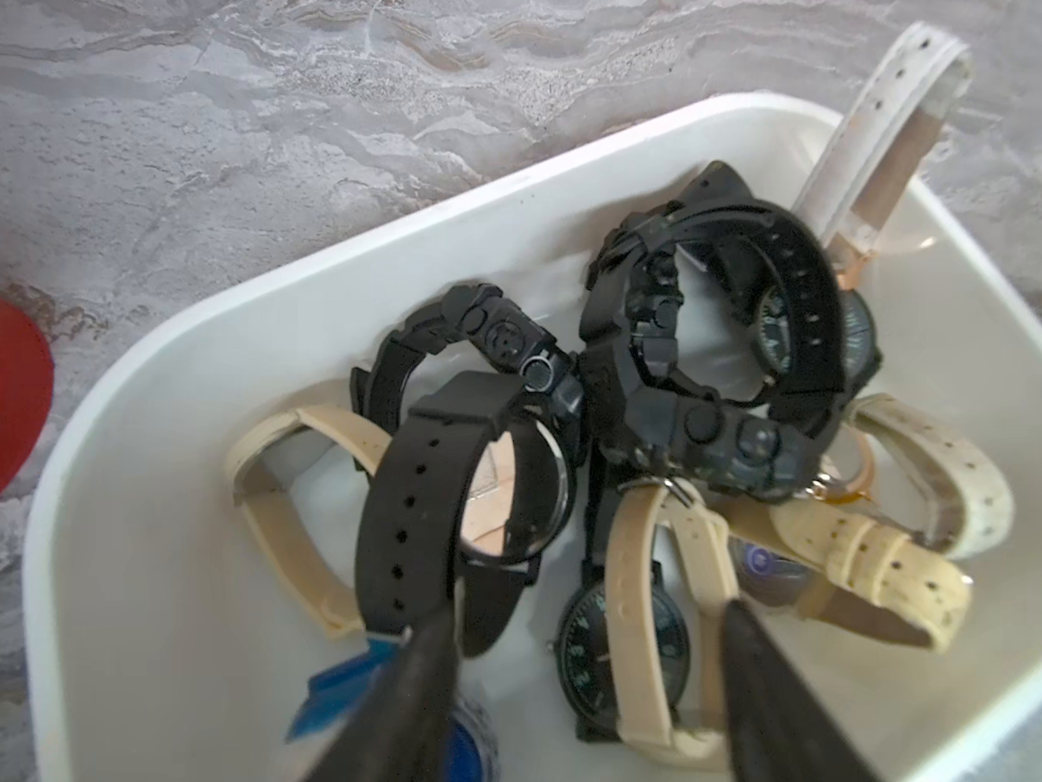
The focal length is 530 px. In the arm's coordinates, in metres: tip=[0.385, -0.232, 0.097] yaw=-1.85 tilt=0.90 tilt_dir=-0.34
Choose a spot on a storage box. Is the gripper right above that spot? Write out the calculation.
Storage box: at (334, 256)
Where the gripper would land: (570, 613)
Error right in the image ≈ -0.063 m
Error up in the image ≈ 0.080 m
Image right, in the arm's axes = (cos(yaw), sin(yaw)) = (cos(-1.85), sin(-1.85)) = (-0.276, -0.961)
Image up, in the arm's axes = (-sin(yaw), cos(yaw)) = (0.961, -0.276)
Move = error right * image right + error up * image up = -0.063 * (-0.276, -0.961) + 0.080 * (0.961, -0.276) = (0.094, 0.038) m
Target = tip + move = (0.385, -0.232) + (0.094, 0.038) = (0.479, -0.194) m
Distance to move = sqrt(0.094^2 + 0.038^2) = 0.101 m
Lined up (within 0.02 m)? 0.101 >= 0.02, so no
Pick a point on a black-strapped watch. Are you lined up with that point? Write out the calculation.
Black-strapped watch: at (409, 500)
Where the gripper would land: (570, 613)
Error right in the image ≈ -0.035 m
Error up in the image ≈ 0.022 m
Image right, in the arm's axes = (cos(yaw), sin(yaw)) = (cos(-1.85), sin(-1.85)) = (-0.276, -0.961)
Image up, in the arm's axes = (-sin(yaw), cos(yaw)) = (0.961, -0.276)
Move = error right * image right + error up * image up = -0.035 * (-0.276, -0.961) + 0.022 * (0.961, -0.276) = (0.031, 0.028) m
Target = tip + move = (0.385, -0.232) + (0.031, 0.028) = (0.416, -0.204) m
Distance to move = sqrt(0.031^2 + 0.028^2) = 0.042 m
Lined up (within 0.02 m)? 0.042 >= 0.02, so no
